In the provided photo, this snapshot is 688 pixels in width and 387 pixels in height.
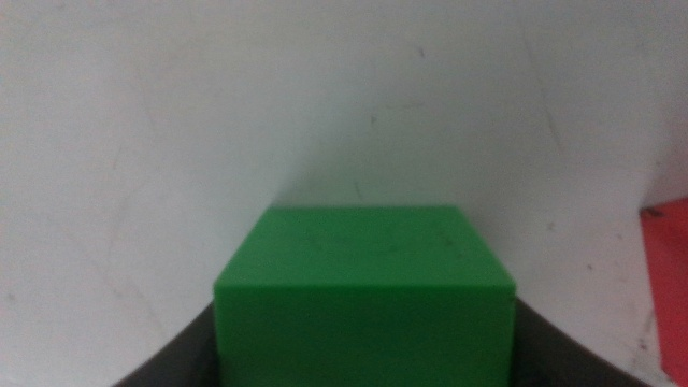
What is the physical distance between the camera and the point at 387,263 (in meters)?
0.095

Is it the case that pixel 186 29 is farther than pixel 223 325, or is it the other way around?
pixel 186 29

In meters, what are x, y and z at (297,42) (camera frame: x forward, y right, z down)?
(0.118, -0.013, -0.037)

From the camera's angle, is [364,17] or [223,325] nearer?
[223,325]

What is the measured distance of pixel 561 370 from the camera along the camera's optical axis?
76 mm

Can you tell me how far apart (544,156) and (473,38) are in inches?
1.35

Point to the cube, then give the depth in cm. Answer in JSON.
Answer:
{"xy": [363, 292], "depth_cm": 8.5}

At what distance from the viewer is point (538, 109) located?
0.392ft

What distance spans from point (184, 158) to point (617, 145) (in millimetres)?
109

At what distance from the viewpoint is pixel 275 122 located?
12.3 cm

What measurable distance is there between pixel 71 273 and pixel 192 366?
0.075m

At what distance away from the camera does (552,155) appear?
122 millimetres

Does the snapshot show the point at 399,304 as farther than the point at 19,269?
No

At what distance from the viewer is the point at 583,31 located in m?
0.115

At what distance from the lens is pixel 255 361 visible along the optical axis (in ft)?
0.288

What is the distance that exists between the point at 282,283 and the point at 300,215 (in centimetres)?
3.9

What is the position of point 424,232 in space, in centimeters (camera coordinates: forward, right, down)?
(11.1, 1.7, 0.8)

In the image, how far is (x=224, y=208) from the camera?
129 millimetres
